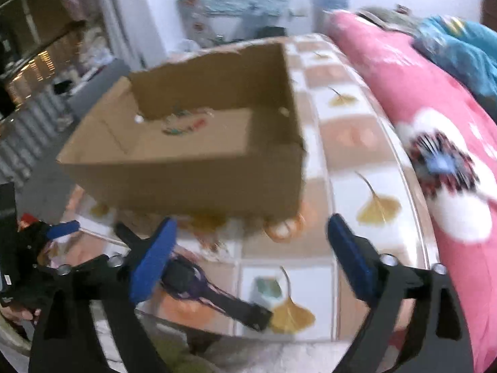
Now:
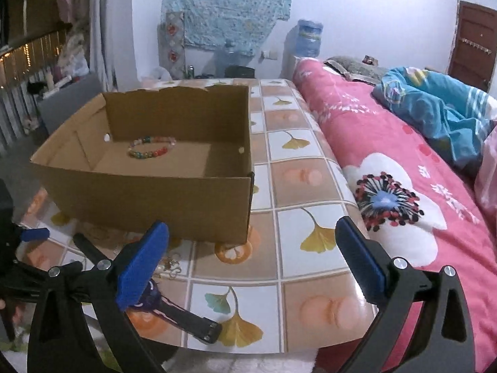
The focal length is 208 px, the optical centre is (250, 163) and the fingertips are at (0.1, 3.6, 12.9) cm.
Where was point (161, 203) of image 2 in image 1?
[202, 182]
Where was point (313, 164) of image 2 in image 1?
[364, 122]
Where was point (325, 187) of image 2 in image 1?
[379, 148]
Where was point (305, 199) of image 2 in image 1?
[359, 163]
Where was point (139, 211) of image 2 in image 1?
[179, 192]
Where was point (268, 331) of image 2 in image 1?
[321, 316]
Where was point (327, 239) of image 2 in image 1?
[384, 208]
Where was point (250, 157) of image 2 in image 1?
[296, 119]
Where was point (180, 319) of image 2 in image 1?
[227, 307]
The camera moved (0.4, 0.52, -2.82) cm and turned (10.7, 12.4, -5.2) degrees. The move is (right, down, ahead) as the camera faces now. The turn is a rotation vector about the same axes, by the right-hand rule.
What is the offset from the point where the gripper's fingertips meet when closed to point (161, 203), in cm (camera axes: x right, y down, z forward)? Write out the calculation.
Match in image 1: (202, 182)
Lens distortion: too large to triangulate
Depth ≈ 18.2 cm
Right of the camera ≈ -8.4 cm
Down from the camera ≈ 3.8 cm
From the fingertips = (right, down, depth) − fingertips = (-8.4, 3.8, 18.2) − (0.1, 3.6, 12.9) = (-8.5, 0.2, 5.3) cm
Would the fingertips close on that exact spot? no
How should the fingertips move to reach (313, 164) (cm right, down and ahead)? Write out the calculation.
Match in image 1: (364, 122)
Lens distortion: too large to triangulate
Depth ≈ 32.8 cm
Right of the camera ≈ 10.4 cm
Down from the camera ≈ 0.1 cm
From the fingertips = (right, down, depth) − fingertips = (10.4, 0.1, 32.8) − (0.1, 3.6, 12.9) = (10.3, -3.5, 19.9) cm
Would the fingertips close on that exact spot? no
